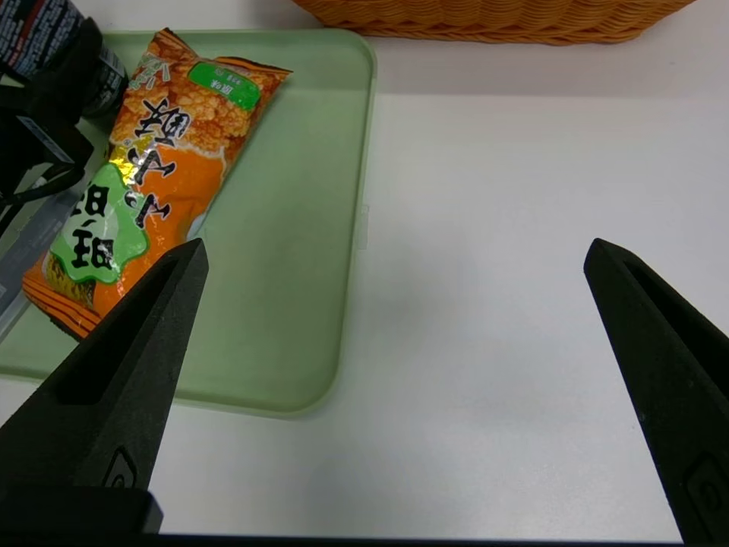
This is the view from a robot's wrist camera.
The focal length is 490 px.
The distance from the camera to the spot at pixel (474, 328) is 30.1cm.
In camera coordinates, the spot at pixel (247, 475) has a depth of 29.7cm.
Relative to the camera, the slim grey case @ (5, 281) sits at a depth of 33.3cm.
Of the spot at pixel (500, 485) and the spot at pixel (637, 372), the more distant from the viewpoint is the spot at pixel (500, 485).
